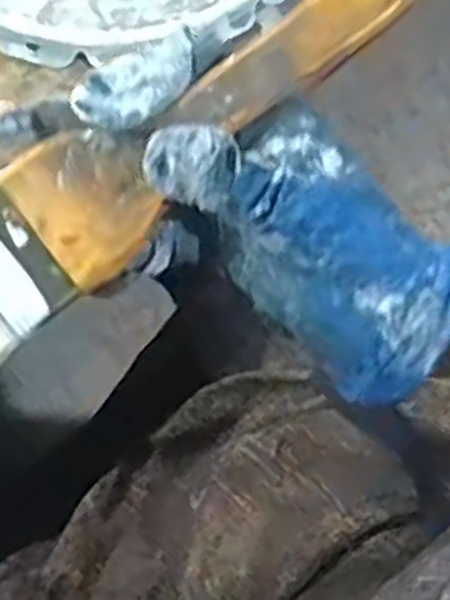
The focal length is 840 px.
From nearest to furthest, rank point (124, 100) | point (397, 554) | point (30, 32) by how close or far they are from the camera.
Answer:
point (124, 100) → point (397, 554) → point (30, 32)

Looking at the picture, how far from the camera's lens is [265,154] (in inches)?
11.38

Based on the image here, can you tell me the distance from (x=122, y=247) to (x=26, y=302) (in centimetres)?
3.6

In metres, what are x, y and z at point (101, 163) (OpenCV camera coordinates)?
(-0.041, -0.046, 0.276)

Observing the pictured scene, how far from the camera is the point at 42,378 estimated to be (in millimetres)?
1008

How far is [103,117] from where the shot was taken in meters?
0.27

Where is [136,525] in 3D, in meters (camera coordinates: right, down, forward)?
(-0.051, 0.128, 0.491)

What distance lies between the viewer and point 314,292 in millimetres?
297

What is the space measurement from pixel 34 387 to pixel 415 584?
761 millimetres

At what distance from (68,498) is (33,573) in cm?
13.1

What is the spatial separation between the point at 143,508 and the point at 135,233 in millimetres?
259

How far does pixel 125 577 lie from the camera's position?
47.1 cm

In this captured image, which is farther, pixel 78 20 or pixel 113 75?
pixel 78 20

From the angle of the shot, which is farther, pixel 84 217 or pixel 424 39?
pixel 424 39

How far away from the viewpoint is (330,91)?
118.1 cm

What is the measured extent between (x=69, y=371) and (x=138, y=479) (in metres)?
0.50

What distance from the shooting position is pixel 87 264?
275 mm

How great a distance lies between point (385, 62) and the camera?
1154 millimetres

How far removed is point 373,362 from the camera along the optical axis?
0.30 m

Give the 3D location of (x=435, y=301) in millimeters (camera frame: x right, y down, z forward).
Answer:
(72, 0, 298)

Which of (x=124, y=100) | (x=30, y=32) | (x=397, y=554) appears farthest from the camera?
(x=30, y=32)

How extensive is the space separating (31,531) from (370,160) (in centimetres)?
77.6

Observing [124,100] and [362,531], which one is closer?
[124,100]
